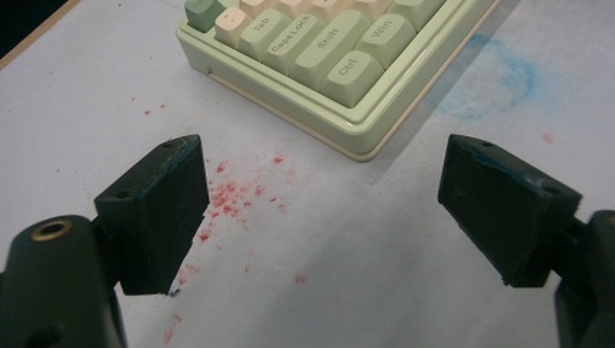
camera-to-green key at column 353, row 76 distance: 12.5 cm
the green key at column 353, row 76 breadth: 2.2 cm
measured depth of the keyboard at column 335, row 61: 13.5 cm
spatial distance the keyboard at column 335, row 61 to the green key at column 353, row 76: 1.5 cm
